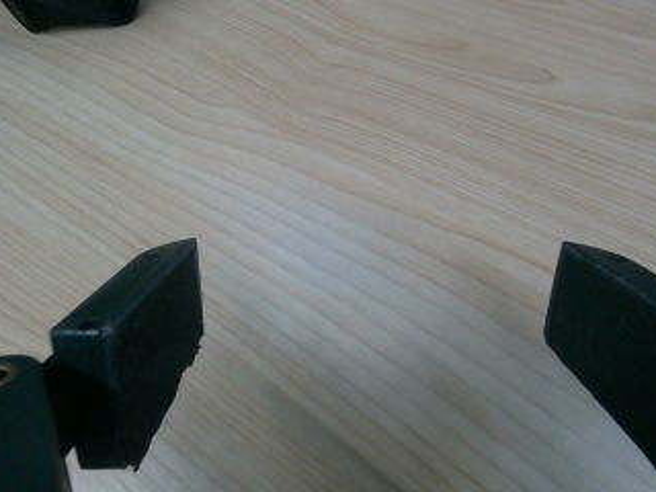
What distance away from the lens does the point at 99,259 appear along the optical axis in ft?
0.488

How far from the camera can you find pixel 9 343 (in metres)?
0.133

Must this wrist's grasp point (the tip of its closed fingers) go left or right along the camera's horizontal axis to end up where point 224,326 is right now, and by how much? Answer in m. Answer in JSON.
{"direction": "left", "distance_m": 0.040}

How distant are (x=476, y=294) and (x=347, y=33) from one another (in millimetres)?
147

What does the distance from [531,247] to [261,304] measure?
0.089 meters

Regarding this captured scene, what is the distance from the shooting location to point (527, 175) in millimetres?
162

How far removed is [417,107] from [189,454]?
0.491 feet

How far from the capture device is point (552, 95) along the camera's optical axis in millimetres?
185

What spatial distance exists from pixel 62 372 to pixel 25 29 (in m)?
0.242

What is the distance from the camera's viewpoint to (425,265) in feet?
0.468

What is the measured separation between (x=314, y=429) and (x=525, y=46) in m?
0.191

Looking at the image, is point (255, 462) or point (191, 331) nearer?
point (191, 331)

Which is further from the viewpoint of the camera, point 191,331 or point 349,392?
point 349,392

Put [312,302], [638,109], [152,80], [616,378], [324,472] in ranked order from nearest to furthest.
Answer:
1. [616,378]
2. [324,472]
3. [312,302]
4. [638,109]
5. [152,80]

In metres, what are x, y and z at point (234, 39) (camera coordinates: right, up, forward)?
(-0.045, 0.100, 0.216)

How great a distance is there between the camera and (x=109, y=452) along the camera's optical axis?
6.6 cm

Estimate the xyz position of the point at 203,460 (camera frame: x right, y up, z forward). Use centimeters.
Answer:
(-3.2, -5.5, 11.4)

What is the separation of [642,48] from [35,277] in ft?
0.871

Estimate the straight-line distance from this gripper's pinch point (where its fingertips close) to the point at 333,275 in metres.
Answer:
0.031

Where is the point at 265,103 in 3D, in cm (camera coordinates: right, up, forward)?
(-2.6, 6.1, 18.9)

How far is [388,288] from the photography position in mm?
139

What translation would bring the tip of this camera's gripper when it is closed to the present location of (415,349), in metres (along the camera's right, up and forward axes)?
(0.016, -0.023, 0.015)

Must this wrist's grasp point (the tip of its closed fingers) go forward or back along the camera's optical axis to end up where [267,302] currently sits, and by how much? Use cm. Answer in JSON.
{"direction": "forward", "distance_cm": 2.5}

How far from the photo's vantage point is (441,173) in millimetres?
164

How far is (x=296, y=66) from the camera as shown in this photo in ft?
0.663

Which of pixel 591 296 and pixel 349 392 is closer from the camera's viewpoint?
pixel 591 296

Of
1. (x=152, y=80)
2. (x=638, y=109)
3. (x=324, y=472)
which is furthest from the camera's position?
(x=152, y=80)
